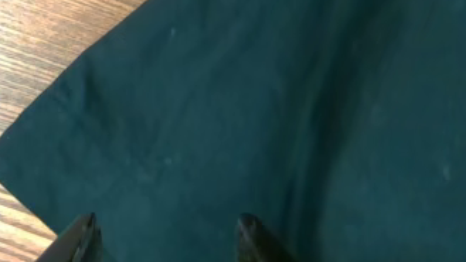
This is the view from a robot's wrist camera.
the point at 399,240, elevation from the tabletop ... 1.6 centimetres
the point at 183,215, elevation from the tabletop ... 0.0 centimetres
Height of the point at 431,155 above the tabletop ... 1.5 centimetres
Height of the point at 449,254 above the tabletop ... 1.7 centimetres
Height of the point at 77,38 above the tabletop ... 0.0 centimetres
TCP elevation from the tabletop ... 13.9 centimetres
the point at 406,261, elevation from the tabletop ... 1.7 centimetres
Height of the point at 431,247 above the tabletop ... 1.7 centimetres
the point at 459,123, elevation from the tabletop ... 1.6 centimetres
